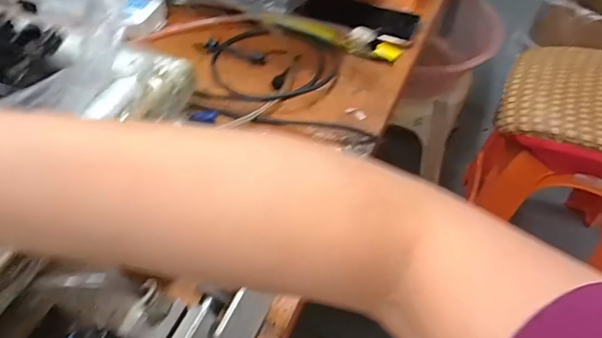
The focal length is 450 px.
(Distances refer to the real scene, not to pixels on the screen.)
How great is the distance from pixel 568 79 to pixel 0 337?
0.967 m

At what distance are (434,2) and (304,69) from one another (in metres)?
0.262

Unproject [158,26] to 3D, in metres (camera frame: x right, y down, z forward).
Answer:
(-0.203, -0.203, 0.606)

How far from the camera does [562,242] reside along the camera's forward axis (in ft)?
4.413

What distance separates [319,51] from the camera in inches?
22.66

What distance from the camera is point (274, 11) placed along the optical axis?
60.0 cm

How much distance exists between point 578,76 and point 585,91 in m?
0.037

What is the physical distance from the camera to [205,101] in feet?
1.692

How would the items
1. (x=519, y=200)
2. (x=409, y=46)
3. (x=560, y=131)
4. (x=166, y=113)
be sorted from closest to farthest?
(x=166, y=113) → (x=409, y=46) → (x=560, y=131) → (x=519, y=200)

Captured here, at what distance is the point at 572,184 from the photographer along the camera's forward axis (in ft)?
2.927

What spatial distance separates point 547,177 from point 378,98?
0.586 metres

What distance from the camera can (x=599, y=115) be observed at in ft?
2.716

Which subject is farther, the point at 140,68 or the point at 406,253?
the point at 140,68

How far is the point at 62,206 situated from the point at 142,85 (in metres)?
0.168

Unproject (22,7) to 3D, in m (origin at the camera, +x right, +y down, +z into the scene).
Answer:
(-0.284, -0.165, 0.427)

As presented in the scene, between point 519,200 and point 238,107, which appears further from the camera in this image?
point 519,200

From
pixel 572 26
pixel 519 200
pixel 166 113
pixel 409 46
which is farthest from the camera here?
pixel 572 26

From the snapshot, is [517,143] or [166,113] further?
[517,143]

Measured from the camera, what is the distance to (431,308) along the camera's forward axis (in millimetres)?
164

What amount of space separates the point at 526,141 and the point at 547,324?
2.656ft

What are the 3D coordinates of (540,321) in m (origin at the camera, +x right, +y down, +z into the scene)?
(0.072, 0.046, 0.144)

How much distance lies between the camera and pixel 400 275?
0.168 meters

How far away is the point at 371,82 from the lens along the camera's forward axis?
543 mm
